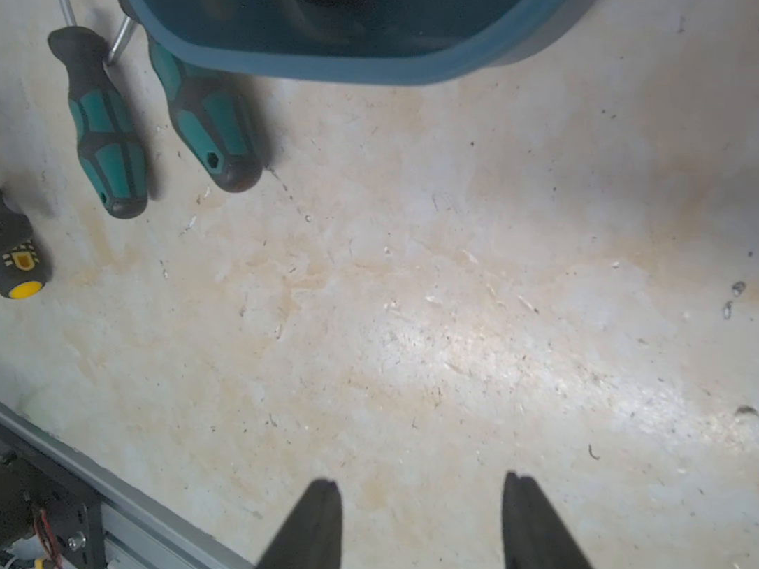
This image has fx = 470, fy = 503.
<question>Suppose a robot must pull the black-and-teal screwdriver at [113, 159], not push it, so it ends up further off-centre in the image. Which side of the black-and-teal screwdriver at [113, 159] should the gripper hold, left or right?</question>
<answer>left</answer>
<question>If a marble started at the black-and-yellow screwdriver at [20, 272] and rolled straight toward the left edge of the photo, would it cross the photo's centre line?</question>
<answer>no</answer>
